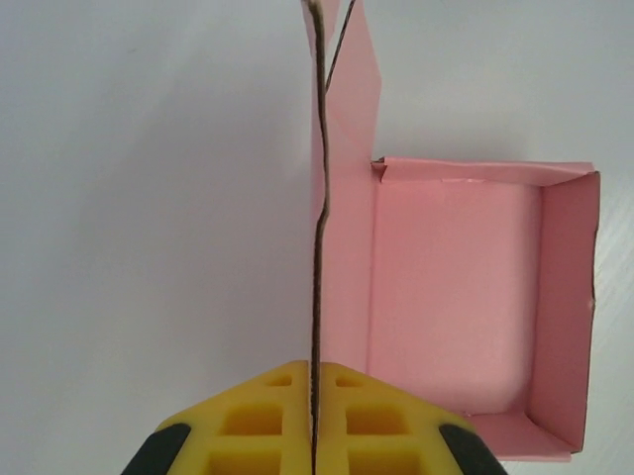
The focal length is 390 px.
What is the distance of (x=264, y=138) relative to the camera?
0.841 ft

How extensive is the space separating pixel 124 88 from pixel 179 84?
38 millimetres

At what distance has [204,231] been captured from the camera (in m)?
0.254

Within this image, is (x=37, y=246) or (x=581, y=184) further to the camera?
(x=37, y=246)

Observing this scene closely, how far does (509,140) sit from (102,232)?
0.896 feet

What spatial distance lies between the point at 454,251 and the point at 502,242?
0.030m

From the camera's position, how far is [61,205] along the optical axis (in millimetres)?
259

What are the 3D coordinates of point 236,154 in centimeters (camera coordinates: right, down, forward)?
(-5.1, -5.5, 25.6)

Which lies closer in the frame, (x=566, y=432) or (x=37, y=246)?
(x=566, y=432)

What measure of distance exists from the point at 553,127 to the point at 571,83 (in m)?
0.030

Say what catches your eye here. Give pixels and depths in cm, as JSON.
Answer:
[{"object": "open tray", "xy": [451, 298], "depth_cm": 23.4}]

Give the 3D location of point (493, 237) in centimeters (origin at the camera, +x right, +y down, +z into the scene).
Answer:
(10.9, 0.0, 23.5)

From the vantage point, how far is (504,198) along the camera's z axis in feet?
0.769

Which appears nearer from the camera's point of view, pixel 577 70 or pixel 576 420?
pixel 576 420

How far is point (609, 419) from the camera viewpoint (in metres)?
0.228

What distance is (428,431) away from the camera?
0.201 feet

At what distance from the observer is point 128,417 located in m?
0.250

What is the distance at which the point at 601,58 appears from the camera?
0.799 feet
